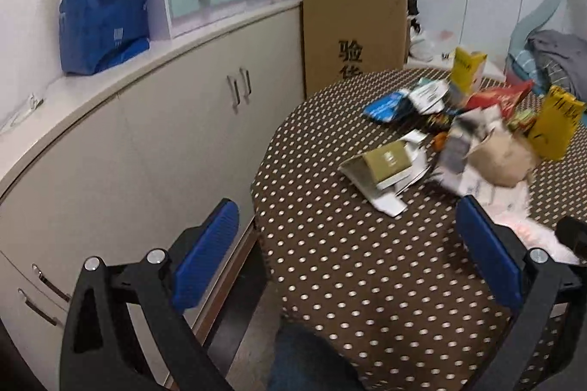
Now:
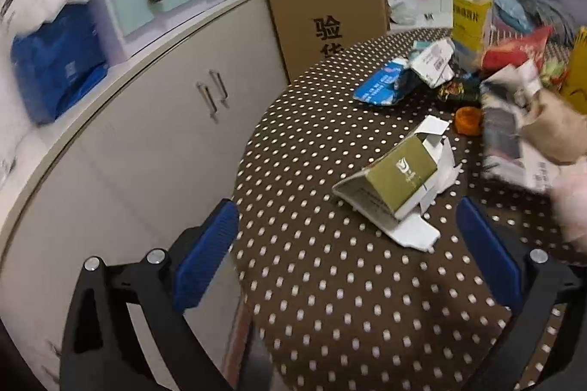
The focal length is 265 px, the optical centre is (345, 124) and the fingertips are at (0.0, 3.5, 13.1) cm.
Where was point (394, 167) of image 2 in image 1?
[383, 155]
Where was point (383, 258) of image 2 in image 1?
[365, 216]
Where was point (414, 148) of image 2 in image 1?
[398, 147]
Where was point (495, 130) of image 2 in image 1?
[449, 151]
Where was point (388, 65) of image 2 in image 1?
[395, 93]
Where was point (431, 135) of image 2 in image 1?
[411, 143]
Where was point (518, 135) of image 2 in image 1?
[467, 158]
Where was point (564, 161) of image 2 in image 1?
[499, 183]
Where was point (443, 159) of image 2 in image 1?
[417, 161]
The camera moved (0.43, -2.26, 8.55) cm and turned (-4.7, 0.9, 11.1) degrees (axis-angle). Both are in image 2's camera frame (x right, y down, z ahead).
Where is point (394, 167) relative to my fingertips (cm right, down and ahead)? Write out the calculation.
In image 1: (383, 155)
Lens distortion: small
With the camera's turn undone = (383, 155) rotated by (4.7, -0.9, -11.1) degrees = (382, 126)
Parallax in y = 126 − 167 = -41 px
Pixels from centre = 126 − 124 = 2 px
Depth = (focal length × move down − pixels from centre × move ahead) ÷ parallax = (265 × (-2.26) − 2 × 8.55) ÷ (-41) = (-598.9 − 17.1) ÷ (-41) = -616 ÷ (-41) = 15.0 cm
Right of the camera = (x − centre x) × depth ÷ focal length = (394 − 345) × 15.0 ÷ 265 = 2.8 cm
Down from the camera = (y − centre y) × depth ÷ focal length = (167 − 124) × 15.0 ÷ 265 = 2.4 cm
Offset = (right, down, depth) − fingertips = (2.8, 2.4, 15.0) − (0.0, 3.5, 13.1) = (2.8, -1.1, 1.9) cm
If I closed now, would that point be between the fingertips? no
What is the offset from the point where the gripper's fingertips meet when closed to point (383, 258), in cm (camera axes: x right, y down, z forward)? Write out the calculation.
In image 1: (365, 216)
Lens distortion: too large to triangulate
Estimated depth ≈ 14.4 cm
Right of the camera ≈ 2.2 cm
Down from the camera ≈ 8.1 cm
Offset = (right, down, depth) − fingertips = (2.2, 8.1, 14.4) − (0.0, 3.5, 13.1) = (2.2, 4.6, 1.3) cm
If I closed now, would that point be between the fingertips? no
